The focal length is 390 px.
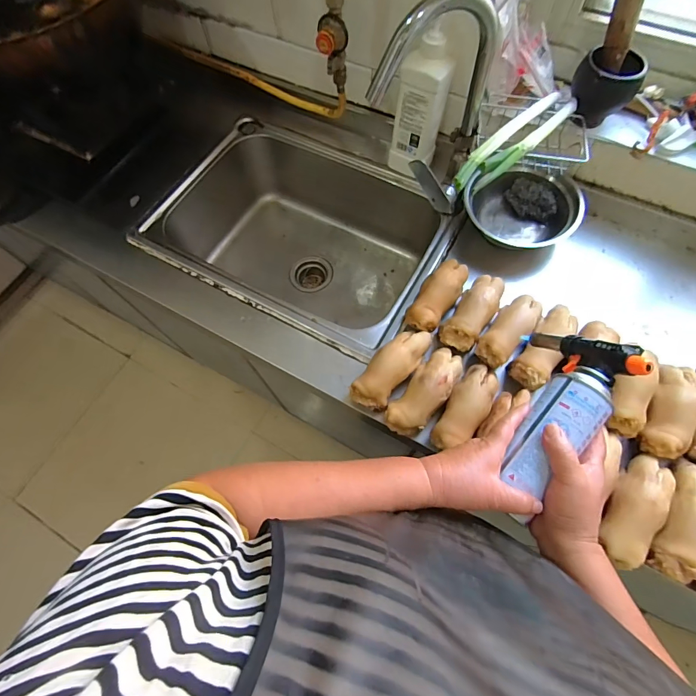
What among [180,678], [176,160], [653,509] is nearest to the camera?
[180,678]

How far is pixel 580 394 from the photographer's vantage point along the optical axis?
0.405 meters

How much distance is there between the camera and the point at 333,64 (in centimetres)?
70.3

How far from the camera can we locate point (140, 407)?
4.577 ft

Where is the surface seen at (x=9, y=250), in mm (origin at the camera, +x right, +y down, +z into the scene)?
(-1145, -329, 1328)

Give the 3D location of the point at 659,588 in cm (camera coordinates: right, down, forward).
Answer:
(86.7, 66.9, 109.3)

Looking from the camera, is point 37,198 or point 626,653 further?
point 37,198

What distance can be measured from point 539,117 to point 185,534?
2.566 ft

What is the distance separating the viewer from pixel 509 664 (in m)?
0.222

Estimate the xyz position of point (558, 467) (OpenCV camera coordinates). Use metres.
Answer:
(0.202, 0.114, 0.376)

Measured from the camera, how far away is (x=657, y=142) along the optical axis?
25.72 inches

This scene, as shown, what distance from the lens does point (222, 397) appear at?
141.9cm

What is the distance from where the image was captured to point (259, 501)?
1.089 feet

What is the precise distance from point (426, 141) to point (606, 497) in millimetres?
680

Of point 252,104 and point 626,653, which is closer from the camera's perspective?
point 626,653

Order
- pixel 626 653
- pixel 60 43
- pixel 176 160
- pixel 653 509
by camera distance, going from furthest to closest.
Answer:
pixel 176 160 → pixel 60 43 → pixel 653 509 → pixel 626 653

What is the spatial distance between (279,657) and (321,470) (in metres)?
0.187

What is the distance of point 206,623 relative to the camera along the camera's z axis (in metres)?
0.203

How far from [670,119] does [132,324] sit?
1.567 meters

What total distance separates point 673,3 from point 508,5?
0.898 feet

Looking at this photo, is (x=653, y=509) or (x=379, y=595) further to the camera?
(x=653, y=509)

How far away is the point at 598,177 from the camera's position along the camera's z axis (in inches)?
29.20

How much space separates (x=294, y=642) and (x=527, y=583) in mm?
209
